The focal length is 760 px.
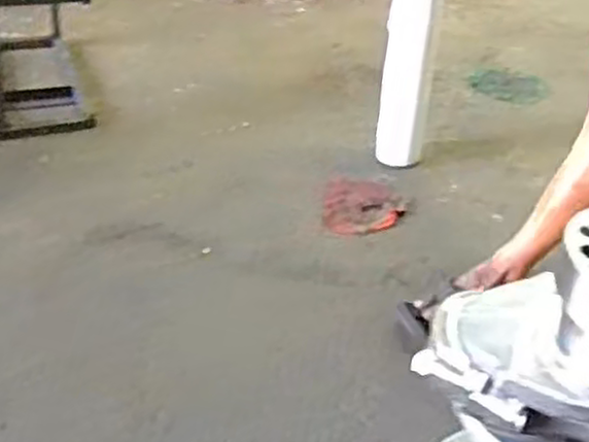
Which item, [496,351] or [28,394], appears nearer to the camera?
[496,351]

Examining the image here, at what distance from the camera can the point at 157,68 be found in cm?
211.6

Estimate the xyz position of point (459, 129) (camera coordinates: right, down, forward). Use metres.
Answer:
(0.444, -0.247, 2.027)

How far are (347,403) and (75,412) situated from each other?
0.407m

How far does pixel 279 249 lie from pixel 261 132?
0.451 metres

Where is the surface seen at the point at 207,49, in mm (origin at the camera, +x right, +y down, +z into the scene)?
(-260, -512, 2249)

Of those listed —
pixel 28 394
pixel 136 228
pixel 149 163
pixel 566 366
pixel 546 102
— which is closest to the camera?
pixel 566 366

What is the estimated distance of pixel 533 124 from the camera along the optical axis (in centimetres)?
200.9

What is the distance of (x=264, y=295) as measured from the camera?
1.430 metres

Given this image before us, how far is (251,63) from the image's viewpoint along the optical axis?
2.202 meters

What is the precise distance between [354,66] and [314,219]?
76.5cm

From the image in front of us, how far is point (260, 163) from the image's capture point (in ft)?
5.871

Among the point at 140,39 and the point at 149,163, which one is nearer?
the point at 149,163

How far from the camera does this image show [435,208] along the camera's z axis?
1675 millimetres

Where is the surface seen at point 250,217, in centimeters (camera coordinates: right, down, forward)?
(-9.2, -0.9, 162.8)

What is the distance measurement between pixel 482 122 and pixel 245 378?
1120mm

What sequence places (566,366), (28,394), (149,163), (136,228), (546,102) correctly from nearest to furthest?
(566,366), (28,394), (136,228), (149,163), (546,102)

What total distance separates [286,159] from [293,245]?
324mm

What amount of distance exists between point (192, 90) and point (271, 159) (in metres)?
0.373

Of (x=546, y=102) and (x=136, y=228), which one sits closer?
(x=136, y=228)

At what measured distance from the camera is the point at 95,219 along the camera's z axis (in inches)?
62.18

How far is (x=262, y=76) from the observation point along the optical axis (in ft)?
7.021

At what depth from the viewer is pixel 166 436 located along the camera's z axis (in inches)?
44.95
